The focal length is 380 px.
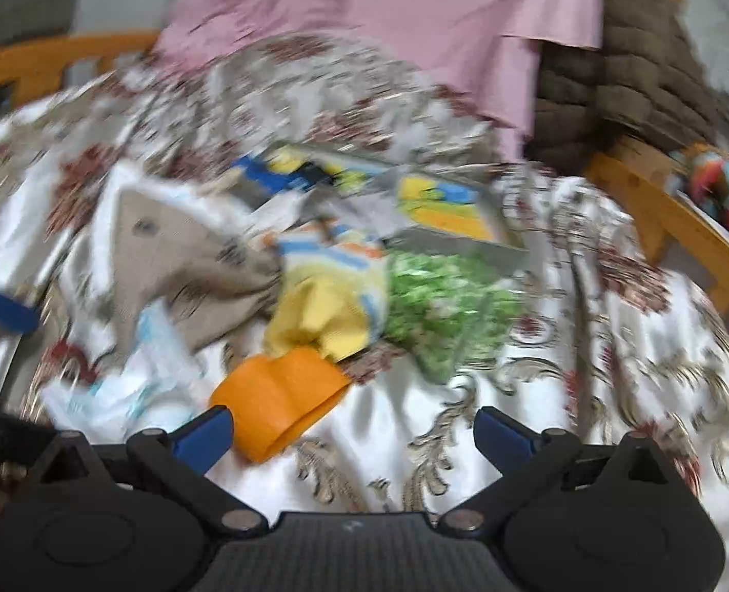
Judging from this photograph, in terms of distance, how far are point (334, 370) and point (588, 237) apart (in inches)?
17.94

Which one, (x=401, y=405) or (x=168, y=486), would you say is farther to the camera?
(x=401, y=405)

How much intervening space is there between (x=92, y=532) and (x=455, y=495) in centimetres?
20.9

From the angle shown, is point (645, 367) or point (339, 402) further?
point (645, 367)

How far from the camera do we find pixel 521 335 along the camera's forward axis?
1.098 ft

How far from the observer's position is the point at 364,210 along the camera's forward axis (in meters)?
0.35

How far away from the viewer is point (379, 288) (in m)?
0.27

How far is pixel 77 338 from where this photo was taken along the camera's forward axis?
0.17 m

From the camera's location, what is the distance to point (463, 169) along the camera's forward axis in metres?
0.68

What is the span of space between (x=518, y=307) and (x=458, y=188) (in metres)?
0.36

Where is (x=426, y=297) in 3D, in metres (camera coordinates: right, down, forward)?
(0.048, 0.001, 0.295)

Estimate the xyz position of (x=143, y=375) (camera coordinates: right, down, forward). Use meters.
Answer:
(-0.103, 0.036, 0.152)

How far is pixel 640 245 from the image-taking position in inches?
20.84

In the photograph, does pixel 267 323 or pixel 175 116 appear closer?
pixel 267 323

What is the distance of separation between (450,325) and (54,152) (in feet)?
1.40

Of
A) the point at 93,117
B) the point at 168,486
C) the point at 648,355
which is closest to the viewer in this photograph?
the point at 168,486

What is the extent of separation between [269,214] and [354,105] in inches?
18.06

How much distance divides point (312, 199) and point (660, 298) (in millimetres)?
390

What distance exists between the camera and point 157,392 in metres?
0.15

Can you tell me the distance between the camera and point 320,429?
0.724 ft

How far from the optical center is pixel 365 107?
2.149ft

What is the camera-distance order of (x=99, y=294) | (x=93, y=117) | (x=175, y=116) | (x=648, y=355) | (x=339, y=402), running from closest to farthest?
(x=99, y=294), (x=339, y=402), (x=648, y=355), (x=93, y=117), (x=175, y=116)

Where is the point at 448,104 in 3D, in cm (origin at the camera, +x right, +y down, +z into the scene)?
(17.8, -40.4, 71.3)
